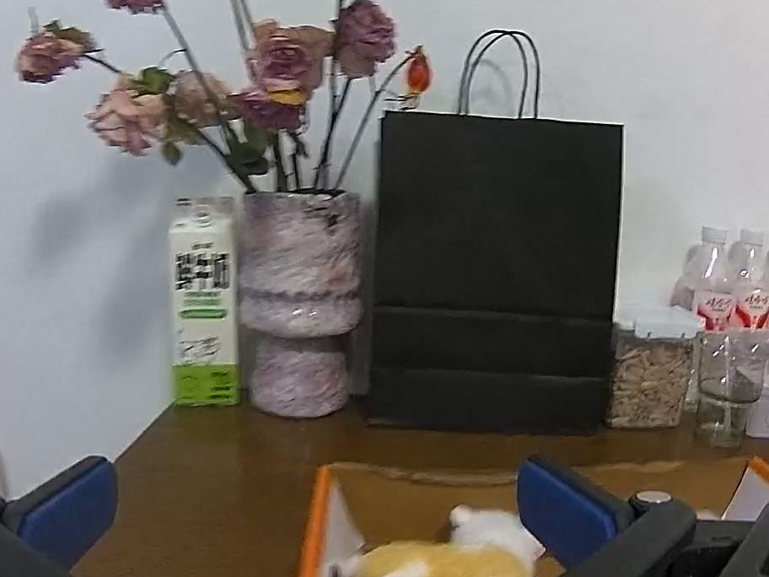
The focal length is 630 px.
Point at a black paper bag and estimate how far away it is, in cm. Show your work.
Pixel: (497, 282)
Endpoints: (485, 431), (501, 117)
Size in pixels = √((501 − 485)² + (431 − 117)²) = 314 px
Real size ≈ 32.6 cm
Depth = focal length × real size / size in pixels = 630 × 32.6 / 314 = 65.4 cm
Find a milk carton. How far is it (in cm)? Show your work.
Pixel: (204, 303)
Endpoints: (201, 199), (207, 405)
Size in pixels = √((207 − 201)² + (405 − 199)²) = 206 px
Real size ≈ 23.3 cm
Depth = focal length × real size / size in pixels = 630 × 23.3 / 206 = 71.3 cm
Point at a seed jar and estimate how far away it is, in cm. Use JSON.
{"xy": [653, 370], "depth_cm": 61.6}
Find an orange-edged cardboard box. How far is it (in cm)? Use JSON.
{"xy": [312, 543], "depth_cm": 31.6}
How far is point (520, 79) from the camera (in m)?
0.681
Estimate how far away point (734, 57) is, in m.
0.626
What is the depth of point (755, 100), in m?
0.633
